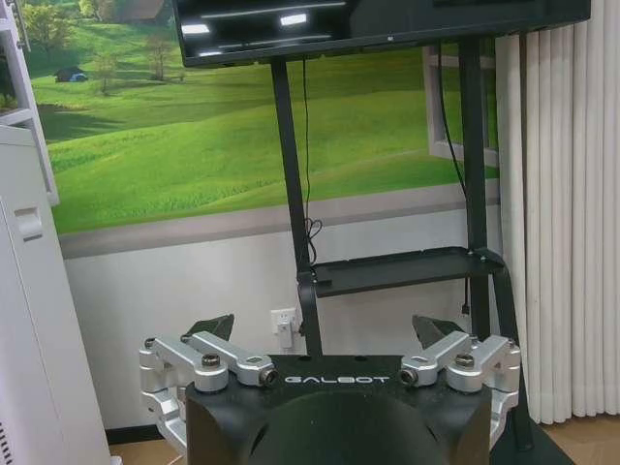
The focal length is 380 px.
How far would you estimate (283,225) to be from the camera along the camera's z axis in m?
1.22

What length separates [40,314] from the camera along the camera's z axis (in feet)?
2.84

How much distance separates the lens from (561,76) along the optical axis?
1005mm

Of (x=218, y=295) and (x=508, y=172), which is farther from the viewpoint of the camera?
(x=218, y=295)

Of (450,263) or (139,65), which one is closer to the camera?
(450,263)

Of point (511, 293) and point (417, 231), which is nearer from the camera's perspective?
point (511, 293)

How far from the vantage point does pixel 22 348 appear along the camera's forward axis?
802mm

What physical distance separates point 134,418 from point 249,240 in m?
0.78

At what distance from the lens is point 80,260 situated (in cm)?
122.9

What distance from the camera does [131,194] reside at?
1192 mm

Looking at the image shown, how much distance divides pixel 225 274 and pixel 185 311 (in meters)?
0.19

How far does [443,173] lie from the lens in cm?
119.3

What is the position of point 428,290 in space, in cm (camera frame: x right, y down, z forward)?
(40.8, 18.2, 125.9)

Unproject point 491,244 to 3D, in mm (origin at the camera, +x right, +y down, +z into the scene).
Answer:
(603, 30, 1226)

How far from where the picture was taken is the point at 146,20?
110.0cm

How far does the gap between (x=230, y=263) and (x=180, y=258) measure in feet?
0.53

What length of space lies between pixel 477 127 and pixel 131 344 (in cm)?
128.4

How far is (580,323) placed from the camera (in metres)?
1.13

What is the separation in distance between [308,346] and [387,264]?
321 millimetres

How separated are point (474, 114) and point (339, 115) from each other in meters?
0.38

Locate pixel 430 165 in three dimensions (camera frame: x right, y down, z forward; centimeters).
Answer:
(39.1, -22.0, 118.8)
